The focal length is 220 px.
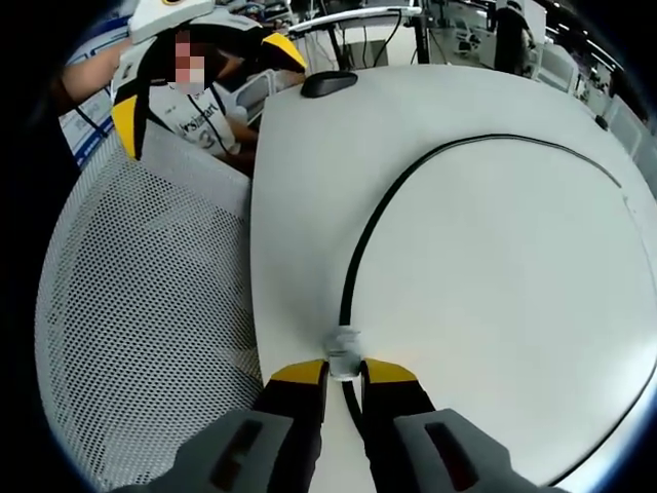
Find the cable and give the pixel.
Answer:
(382, 204)

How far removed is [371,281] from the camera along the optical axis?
0.468ft

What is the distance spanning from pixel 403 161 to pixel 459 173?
0.054 meters

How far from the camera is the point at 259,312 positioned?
0.150 m

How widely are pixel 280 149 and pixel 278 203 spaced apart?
0.091 meters

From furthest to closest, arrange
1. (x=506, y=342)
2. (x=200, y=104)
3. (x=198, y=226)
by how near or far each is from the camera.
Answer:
(x=200, y=104), (x=198, y=226), (x=506, y=342)

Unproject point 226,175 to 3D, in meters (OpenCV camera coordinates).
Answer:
(-0.118, -0.086, 0.201)

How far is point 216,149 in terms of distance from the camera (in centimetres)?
54.7

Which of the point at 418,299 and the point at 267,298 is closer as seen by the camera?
the point at 418,299

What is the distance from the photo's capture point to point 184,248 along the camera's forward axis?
15.2 cm

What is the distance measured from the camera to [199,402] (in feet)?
0.367

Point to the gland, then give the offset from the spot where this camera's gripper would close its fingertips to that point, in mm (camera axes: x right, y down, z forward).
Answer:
[344, 348], offset (0, -12, -17)

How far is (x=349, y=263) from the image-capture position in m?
0.152

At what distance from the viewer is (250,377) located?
0.496ft

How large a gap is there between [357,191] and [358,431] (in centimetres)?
18.1

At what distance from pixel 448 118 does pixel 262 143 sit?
0.802 ft

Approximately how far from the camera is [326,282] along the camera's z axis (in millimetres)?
149

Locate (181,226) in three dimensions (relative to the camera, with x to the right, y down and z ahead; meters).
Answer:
(-0.135, -0.025, 0.153)

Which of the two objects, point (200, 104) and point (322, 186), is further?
point (200, 104)
